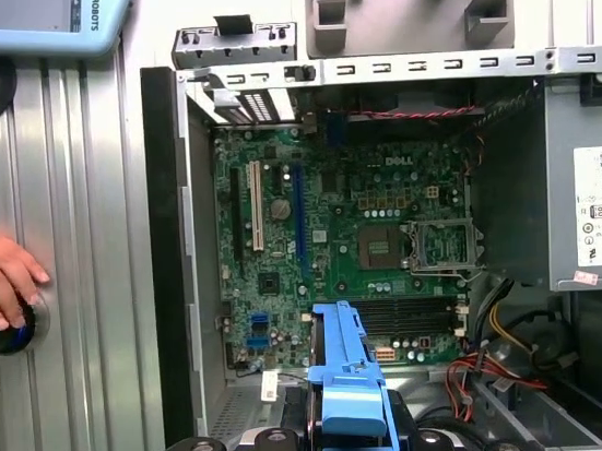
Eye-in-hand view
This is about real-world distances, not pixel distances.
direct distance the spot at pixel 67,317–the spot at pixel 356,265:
309 mm.
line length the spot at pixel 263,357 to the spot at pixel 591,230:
303 mm.
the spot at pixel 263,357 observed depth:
428 mm.
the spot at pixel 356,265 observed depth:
423 mm.
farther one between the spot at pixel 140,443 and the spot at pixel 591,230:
The spot at pixel 140,443.
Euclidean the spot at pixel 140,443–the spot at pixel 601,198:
482 mm.
